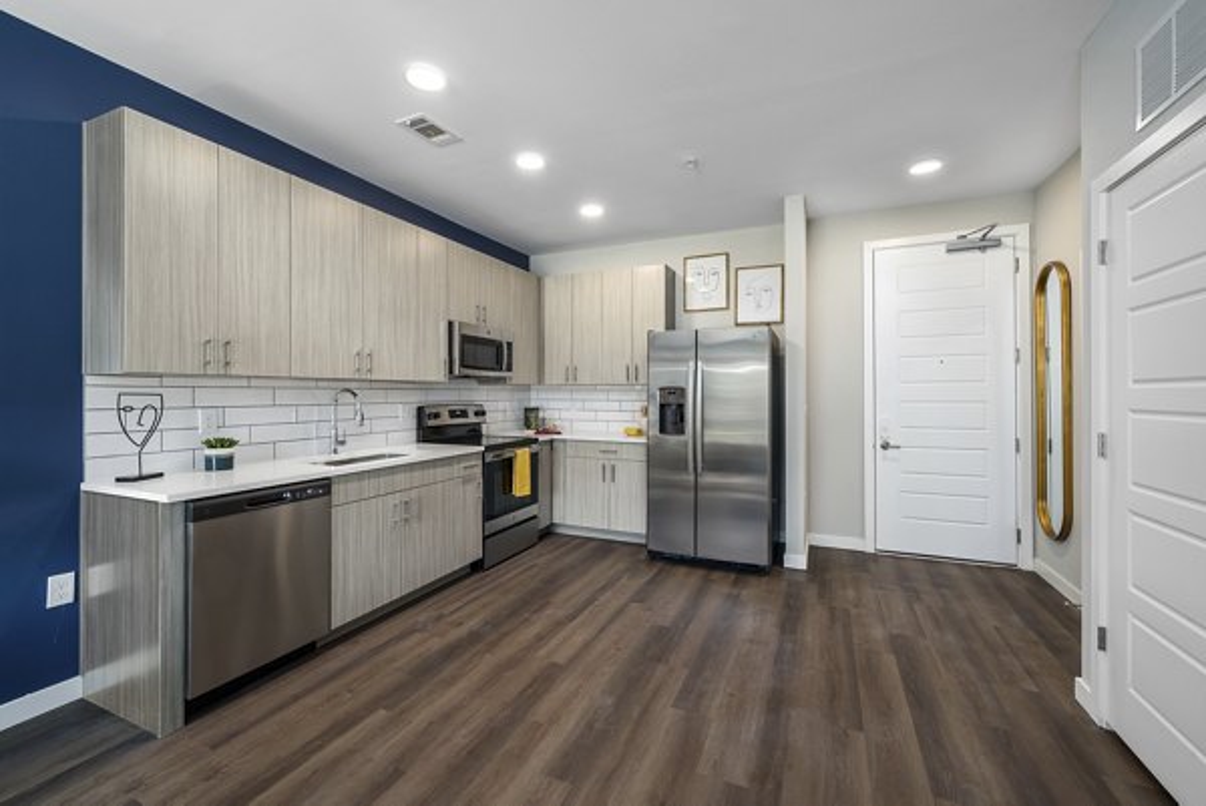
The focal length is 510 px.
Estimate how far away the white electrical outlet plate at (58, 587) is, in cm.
210.5
